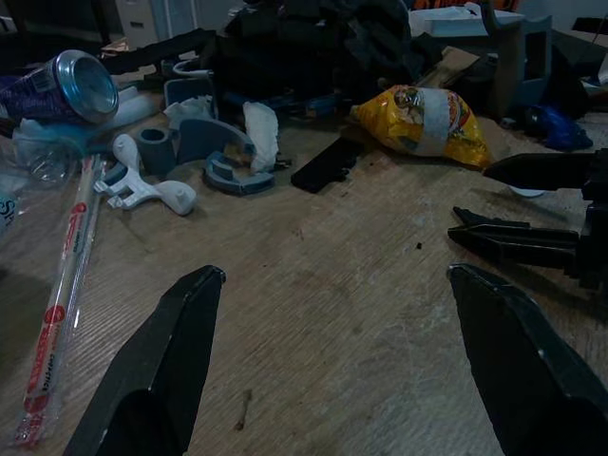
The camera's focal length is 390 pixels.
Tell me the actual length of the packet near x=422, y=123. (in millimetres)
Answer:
Around 119 millimeters, longest side.
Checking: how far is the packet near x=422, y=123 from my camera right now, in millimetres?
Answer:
The packet near x=422, y=123 sits about 325 millimeters away.
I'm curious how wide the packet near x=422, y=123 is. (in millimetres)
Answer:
Just about 60 millimeters.
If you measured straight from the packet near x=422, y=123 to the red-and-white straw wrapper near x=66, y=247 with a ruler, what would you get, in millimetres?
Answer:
Straight line: 278 millimeters.
